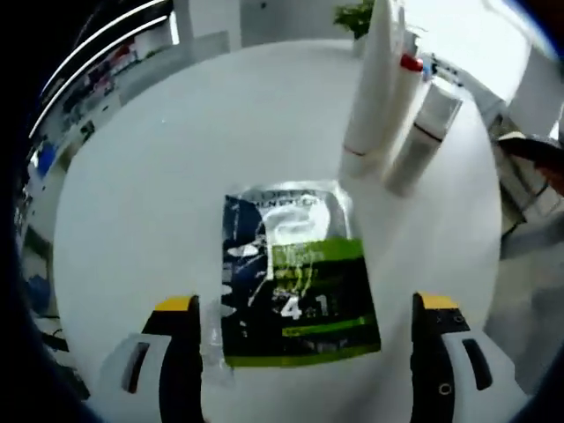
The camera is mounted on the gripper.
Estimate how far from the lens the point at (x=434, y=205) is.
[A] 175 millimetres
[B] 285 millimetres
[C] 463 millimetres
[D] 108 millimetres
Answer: [A]
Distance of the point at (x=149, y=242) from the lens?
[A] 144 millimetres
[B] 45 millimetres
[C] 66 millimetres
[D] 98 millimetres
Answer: [A]
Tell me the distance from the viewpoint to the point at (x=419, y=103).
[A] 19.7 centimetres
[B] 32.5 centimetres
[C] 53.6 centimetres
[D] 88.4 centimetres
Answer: [B]
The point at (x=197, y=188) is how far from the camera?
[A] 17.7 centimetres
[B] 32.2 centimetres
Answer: [A]
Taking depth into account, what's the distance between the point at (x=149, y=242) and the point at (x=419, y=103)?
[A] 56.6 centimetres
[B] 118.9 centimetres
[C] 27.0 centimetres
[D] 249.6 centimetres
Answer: [A]
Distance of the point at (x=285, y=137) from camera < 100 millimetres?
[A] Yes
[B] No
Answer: [B]
